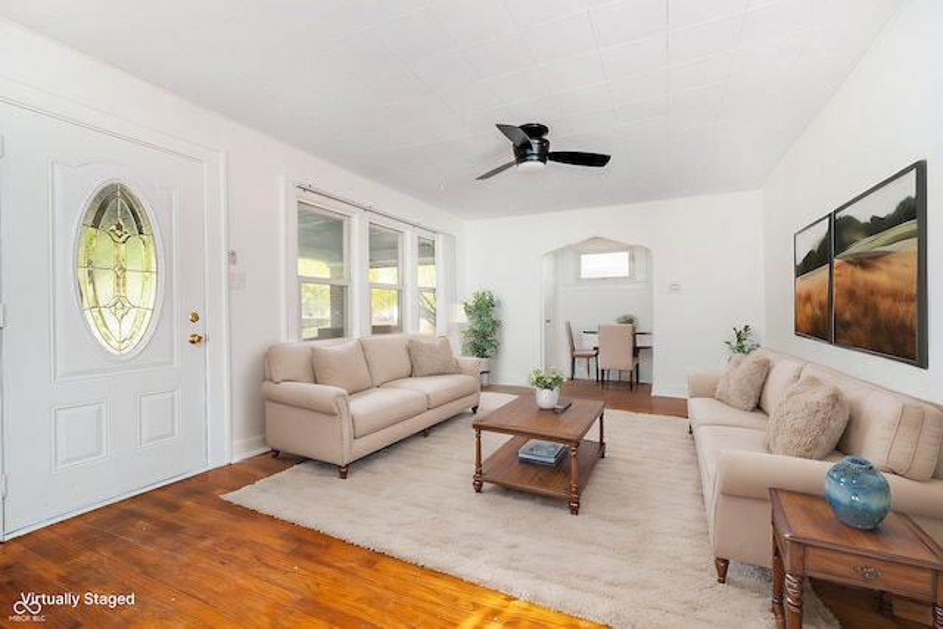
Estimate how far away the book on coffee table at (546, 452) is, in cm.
295.6
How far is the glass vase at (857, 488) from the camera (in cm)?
135.2
